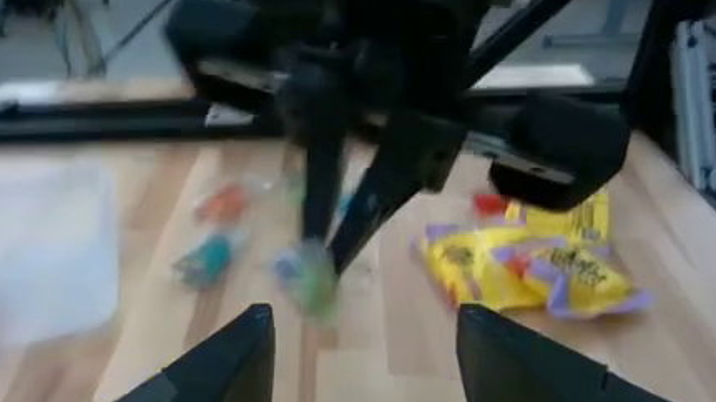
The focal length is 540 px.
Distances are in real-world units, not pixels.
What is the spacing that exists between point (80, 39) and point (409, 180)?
1.035 metres

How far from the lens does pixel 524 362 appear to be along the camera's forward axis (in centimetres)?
7.9

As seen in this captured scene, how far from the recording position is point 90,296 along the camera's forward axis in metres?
0.339

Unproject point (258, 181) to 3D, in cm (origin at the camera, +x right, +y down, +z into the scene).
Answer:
(-9.3, -1.7, 49.7)

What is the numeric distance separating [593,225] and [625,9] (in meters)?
3.303

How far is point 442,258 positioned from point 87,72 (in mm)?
924

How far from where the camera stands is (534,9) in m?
0.501

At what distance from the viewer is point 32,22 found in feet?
12.783

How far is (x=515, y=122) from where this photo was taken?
214 mm

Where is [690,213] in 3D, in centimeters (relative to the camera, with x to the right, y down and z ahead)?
(26.8, 1.1, 45.4)

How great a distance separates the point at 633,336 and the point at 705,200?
194mm

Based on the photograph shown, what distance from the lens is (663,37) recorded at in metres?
0.522

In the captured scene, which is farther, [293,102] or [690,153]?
[690,153]

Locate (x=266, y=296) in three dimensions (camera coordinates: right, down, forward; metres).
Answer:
(-0.065, 0.067, 0.373)

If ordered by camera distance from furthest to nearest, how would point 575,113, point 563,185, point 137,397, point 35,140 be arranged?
point 35,140
point 563,185
point 575,113
point 137,397

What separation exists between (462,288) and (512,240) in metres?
0.058

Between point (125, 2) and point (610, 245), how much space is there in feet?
13.141

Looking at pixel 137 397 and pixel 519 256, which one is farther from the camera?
pixel 519 256

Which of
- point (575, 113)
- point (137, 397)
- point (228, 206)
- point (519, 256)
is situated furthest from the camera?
point (228, 206)

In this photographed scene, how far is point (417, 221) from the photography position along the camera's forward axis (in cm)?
44.4

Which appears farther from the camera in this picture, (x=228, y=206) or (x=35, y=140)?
(x=35, y=140)

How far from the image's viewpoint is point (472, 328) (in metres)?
0.097

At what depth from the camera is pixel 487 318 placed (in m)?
0.097
